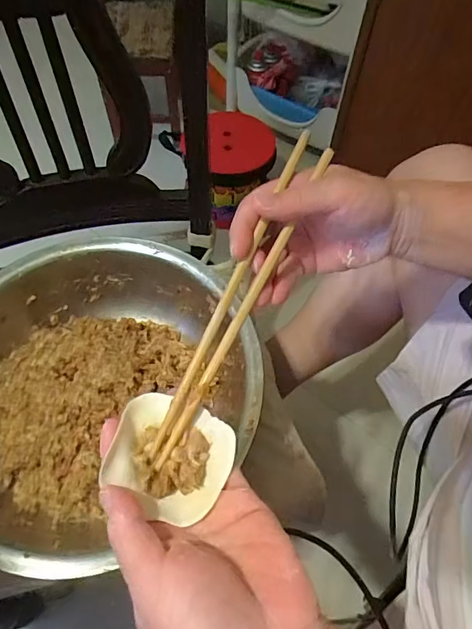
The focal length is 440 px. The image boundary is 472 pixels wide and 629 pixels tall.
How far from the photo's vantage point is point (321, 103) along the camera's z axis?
1292 millimetres

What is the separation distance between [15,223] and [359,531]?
2.684 feet

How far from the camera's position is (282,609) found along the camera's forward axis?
213mm

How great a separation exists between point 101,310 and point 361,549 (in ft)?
2.182

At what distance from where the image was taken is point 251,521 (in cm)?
25.1

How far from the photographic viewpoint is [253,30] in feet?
4.439

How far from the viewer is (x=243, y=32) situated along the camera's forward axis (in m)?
1.456

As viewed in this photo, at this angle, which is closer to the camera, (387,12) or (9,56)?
(9,56)

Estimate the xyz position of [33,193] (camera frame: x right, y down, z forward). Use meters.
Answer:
(-0.269, -0.162, 0.575)

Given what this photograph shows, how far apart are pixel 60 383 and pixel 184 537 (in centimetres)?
30.2

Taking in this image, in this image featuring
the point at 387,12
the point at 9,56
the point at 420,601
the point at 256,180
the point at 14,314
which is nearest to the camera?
the point at 420,601

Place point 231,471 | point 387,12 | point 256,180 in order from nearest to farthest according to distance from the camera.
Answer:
1. point 231,471
2. point 387,12
3. point 256,180

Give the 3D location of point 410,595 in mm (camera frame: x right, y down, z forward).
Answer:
(129, 206, 341)

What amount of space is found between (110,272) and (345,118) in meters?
0.869

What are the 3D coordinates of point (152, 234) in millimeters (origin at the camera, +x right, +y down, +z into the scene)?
(-130, -126, 680)

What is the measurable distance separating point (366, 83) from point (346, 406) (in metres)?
0.749

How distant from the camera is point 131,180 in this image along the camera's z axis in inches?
23.40

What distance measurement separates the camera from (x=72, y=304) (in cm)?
56.7

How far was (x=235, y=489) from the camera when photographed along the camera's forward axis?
26.6 centimetres

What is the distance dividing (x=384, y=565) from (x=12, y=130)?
930 millimetres

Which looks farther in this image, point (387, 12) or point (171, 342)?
point (387, 12)

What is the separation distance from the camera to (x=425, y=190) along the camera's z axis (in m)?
0.316

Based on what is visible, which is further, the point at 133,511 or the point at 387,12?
the point at 387,12
